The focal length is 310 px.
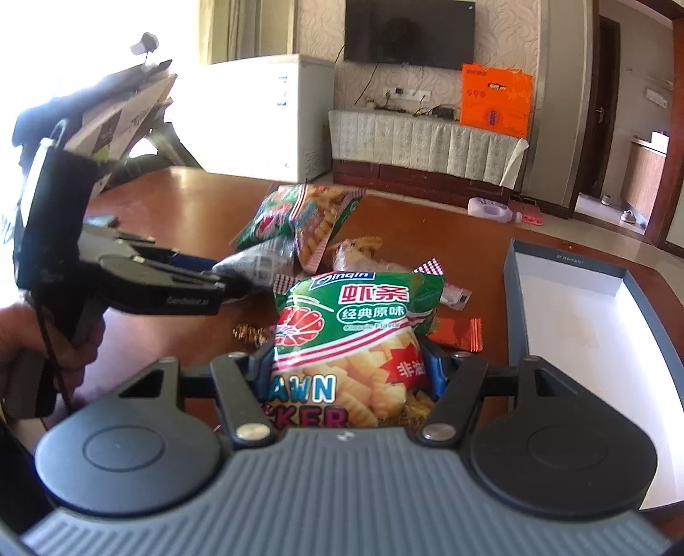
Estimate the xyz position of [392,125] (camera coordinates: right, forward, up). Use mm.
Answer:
(262, 1749, 803)

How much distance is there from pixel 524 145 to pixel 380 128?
2.810 ft

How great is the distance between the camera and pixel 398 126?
5.711 feet

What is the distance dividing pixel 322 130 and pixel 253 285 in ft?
6.63

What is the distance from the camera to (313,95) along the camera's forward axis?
1.82 m

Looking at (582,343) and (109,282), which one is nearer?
(109,282)

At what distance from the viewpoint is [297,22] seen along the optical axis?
1965 millimetres

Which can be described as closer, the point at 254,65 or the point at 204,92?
the point at 254,65

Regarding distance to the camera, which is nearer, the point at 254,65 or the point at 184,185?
the point at 184,185

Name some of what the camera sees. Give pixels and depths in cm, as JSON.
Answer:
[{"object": "green prawn cracker bag", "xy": [355, 334], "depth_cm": 11.1}, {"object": "small orange sachet", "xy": [458, 336], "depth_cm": 24.1}, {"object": "open grey box", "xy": [599, 317], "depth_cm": 25.3}, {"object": "gold candy", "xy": [250, 334], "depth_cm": 24.9}]

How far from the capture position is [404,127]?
1.73 metres

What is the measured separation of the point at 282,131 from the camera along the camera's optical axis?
5.906ft

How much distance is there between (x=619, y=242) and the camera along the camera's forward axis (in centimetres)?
160.1

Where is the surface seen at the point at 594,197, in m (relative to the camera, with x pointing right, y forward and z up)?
(2.665, 2.622, 0.687)

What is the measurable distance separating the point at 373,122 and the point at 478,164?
67.2 centimetres

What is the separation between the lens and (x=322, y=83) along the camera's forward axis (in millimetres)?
1855

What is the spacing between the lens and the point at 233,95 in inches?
69.96

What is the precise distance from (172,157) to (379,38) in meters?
1.56
